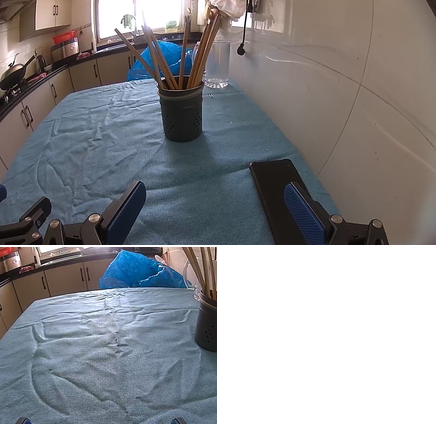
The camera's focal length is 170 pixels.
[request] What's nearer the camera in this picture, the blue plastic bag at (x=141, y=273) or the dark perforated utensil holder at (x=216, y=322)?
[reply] the dark perforated utensil holder
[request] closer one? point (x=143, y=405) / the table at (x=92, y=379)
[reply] point (x=143, y=405)
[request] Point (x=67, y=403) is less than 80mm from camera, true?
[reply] no
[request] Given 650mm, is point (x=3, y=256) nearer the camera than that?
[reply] no
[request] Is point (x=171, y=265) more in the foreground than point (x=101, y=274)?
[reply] yes
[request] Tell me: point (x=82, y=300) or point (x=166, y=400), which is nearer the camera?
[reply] point (x=166, y=400)
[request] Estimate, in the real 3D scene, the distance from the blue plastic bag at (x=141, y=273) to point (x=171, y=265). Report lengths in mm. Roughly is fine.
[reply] 522mm
